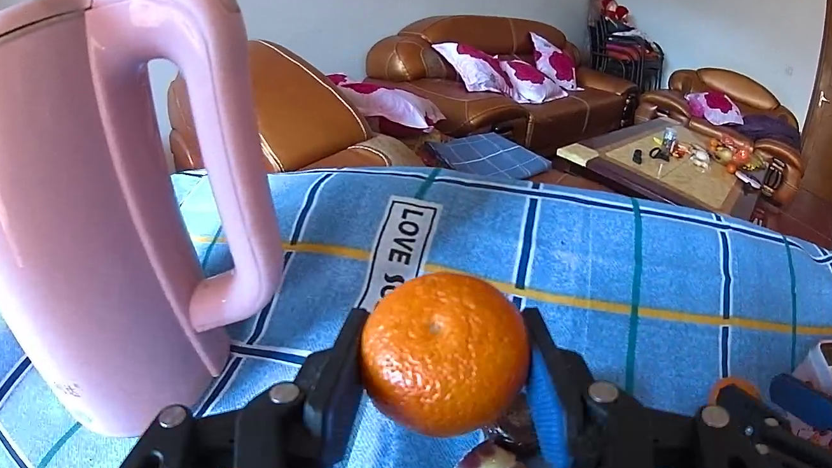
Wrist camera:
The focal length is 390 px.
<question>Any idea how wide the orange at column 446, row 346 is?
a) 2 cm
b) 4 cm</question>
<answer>b) 4 cm</answer>
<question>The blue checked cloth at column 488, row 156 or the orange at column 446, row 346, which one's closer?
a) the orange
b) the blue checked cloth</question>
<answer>a) the orange</answer>
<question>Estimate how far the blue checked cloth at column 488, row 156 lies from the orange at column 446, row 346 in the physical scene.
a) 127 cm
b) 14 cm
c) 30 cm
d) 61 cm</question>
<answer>a) 127 cm</answer>
